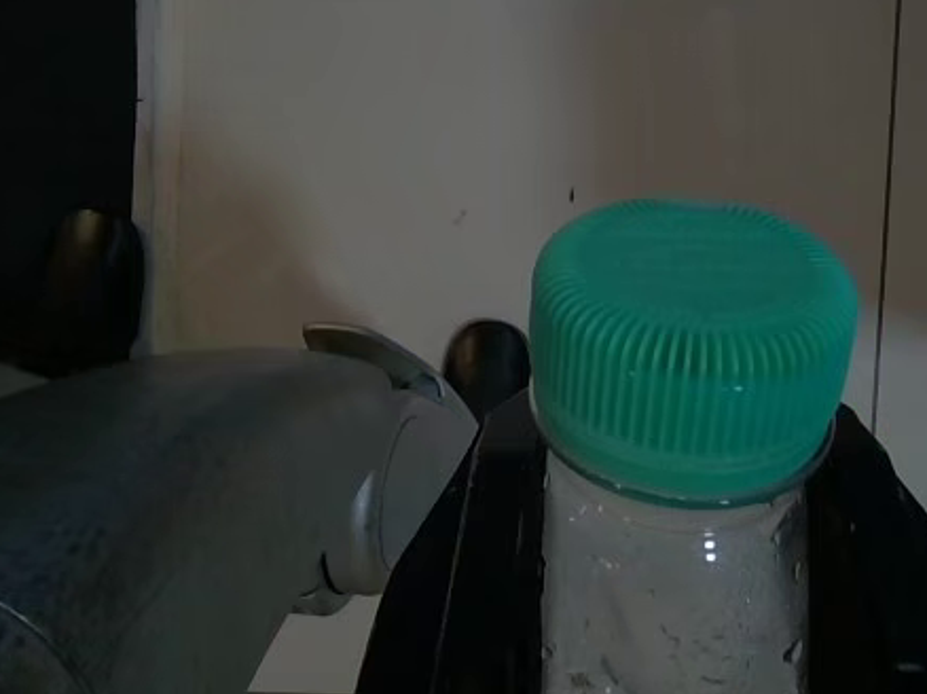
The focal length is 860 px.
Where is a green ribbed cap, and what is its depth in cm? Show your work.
Position in the image: (693, 324)
Edges: (531, 340), (848, 361)
Size in pixels = sqrt((848 - 531)^2 + (361 - 340)^2) = 318 px
Actual size ≈ 2.7 cm
Distance from the camera = focal length * actual size / size in pixels = 860 * 2.7 / 318 = 7.3 cm
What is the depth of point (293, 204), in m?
0.667
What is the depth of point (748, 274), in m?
0.073
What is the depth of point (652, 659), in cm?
8.0
